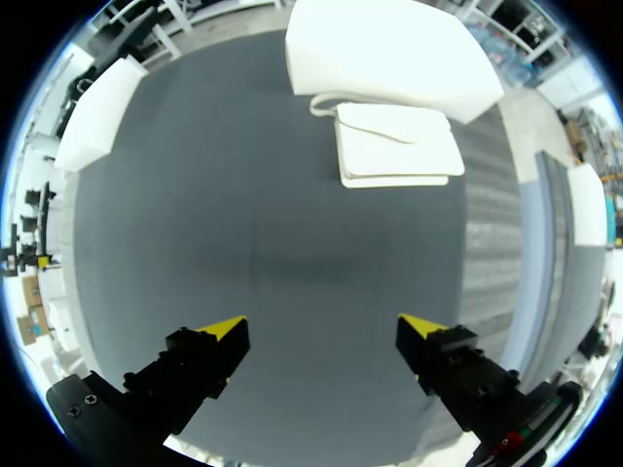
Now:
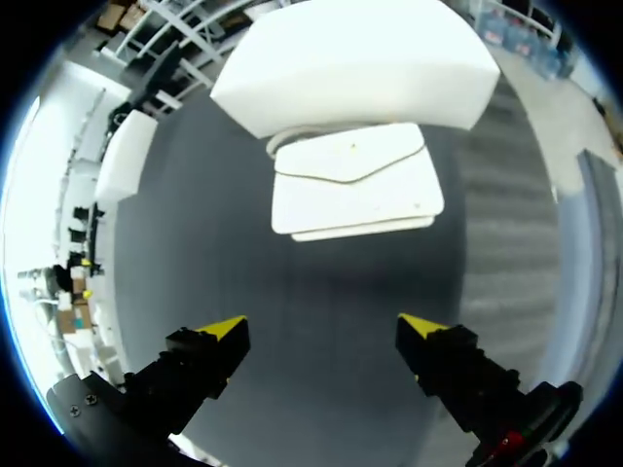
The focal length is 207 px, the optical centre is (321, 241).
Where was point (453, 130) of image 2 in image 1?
[455, 122]
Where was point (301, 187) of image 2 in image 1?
[367, 139]
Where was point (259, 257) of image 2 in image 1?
[300, 202]
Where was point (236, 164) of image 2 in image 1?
[265, 113]
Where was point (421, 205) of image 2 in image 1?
[448, 168]
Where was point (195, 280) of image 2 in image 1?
[206, 236]
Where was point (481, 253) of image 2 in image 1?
[474, 209]
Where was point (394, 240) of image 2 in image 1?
[420, 193]
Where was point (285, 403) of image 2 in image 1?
[325, 357]
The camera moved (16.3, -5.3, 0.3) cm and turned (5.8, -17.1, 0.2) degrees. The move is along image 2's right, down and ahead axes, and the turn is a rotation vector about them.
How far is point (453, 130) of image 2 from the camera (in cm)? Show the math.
In image 1: (455, 122)
Lens distortion: too large to triangulate
Depth ≈ 24.4 cm
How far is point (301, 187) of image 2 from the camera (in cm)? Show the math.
In image 1: (367, 139)
Lens distortion: too large to triangulate
Depth ≈ 23.8 cm
